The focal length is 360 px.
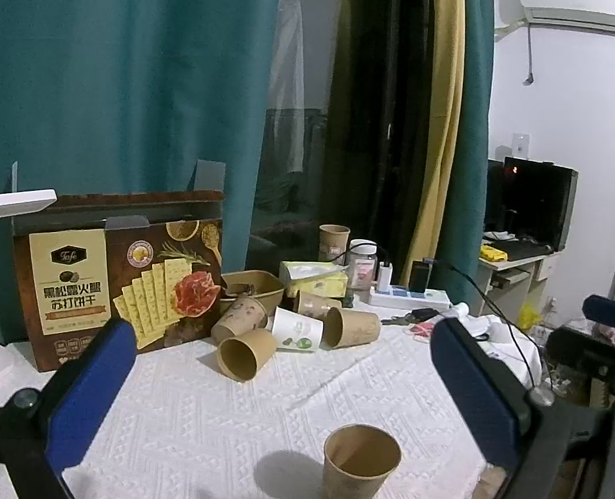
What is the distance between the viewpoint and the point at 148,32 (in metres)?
0.486

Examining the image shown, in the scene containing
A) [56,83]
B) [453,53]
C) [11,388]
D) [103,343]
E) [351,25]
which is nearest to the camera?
[103,343]

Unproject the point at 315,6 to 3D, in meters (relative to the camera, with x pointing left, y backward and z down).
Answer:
(-0.054, -1.312, -1.065)

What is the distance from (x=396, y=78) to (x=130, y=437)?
1.375m

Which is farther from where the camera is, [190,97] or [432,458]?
[190,97]

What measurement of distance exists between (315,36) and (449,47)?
0.639m

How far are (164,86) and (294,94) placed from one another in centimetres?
106.1

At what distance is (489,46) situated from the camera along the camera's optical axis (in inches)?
53.64

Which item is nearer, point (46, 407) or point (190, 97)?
point (46, 407)

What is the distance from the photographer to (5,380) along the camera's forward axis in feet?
1.147

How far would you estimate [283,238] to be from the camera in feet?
5.233

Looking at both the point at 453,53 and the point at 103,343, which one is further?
the point at 453,53

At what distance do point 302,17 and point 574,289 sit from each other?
2.152m

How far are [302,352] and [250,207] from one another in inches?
11.90

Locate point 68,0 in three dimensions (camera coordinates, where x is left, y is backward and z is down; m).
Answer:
(0.358, -0.347, -0.371)

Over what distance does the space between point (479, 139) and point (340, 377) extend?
1.007 m

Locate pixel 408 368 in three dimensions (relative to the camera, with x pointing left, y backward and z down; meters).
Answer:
(-0.174, -0.574, 0.206)

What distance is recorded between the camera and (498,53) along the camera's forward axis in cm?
186.0

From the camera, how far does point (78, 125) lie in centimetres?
45.0

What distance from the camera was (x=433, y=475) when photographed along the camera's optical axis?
0.349 m

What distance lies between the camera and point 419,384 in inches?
20.89

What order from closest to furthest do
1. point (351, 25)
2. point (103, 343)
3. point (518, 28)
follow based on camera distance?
point (103, 343) < point (351, 25) < point (518, 28)

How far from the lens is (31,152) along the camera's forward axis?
1.332 ft
